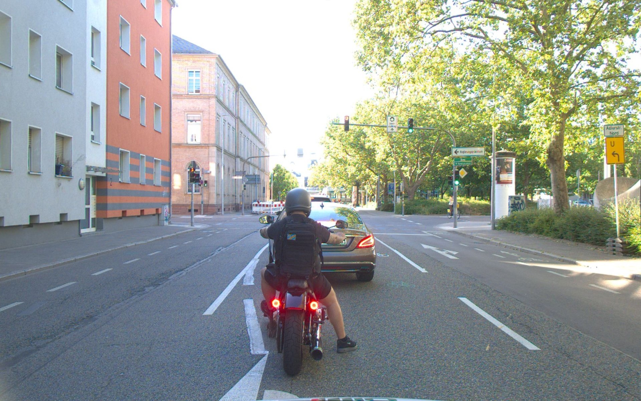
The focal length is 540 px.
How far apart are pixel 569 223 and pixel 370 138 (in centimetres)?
4247

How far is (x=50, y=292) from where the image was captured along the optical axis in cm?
908

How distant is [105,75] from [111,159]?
321 centimetres

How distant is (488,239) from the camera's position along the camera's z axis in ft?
71.0

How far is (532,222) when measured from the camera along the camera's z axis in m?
22.8

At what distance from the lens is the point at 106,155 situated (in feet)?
71.8

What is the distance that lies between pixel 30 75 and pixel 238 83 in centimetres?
4389

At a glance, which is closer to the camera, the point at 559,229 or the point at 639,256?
the point at 639,256

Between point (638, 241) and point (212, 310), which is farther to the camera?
point (638, 241)

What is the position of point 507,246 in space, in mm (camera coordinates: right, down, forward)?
(6568, 1681, 19505)

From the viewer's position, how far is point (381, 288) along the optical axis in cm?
934

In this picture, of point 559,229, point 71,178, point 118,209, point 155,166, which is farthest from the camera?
point 155,166

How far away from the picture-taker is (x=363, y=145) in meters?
69.3

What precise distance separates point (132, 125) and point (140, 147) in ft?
4.61

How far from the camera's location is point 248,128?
225 ft

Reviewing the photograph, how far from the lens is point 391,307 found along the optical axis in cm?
768

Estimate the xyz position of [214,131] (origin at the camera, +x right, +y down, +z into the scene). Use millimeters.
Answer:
(-9938, -5552, 48139)

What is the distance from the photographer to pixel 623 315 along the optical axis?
7.47 metres

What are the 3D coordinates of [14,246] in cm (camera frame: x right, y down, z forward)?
(-885, 133, 1531)

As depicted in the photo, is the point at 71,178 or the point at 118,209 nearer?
the point at 71,178

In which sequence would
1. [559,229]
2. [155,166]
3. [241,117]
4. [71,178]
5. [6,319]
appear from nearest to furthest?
[6,319]
[71,178]
[559,229]
[155,166]
[241,117]

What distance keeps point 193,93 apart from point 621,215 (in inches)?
1560

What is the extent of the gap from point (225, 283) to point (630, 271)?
8.76 metres
